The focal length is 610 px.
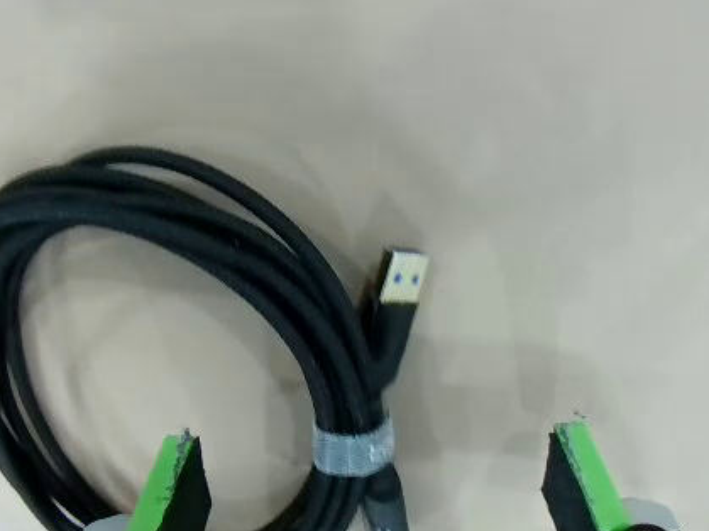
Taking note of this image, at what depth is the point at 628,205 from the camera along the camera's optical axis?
14.0 cm

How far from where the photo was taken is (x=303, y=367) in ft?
0.440

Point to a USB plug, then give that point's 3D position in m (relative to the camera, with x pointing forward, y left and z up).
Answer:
(405, 284), at (0.144, -0.012, -0.005)

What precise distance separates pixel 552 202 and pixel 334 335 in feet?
0.200

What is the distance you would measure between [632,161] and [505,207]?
0.111 feet

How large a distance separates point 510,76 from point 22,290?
14.6 cm

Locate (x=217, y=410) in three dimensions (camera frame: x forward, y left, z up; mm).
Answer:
(165, 38, -40)

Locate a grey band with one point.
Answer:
[349, 450]

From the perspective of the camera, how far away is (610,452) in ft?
0.510

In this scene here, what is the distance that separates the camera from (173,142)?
14.9cm

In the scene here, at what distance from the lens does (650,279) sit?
5.63 inches

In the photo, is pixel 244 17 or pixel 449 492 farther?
pixel 449 492

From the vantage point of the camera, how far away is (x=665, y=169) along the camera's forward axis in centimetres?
13.6

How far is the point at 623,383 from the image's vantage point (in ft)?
0.493

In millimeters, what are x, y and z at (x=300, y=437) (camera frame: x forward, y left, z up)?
(164, 15, -47)

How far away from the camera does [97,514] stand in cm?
17.7

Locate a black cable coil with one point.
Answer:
(332, 355)

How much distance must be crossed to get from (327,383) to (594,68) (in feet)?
0.316

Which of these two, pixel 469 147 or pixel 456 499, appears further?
pixel 456 499
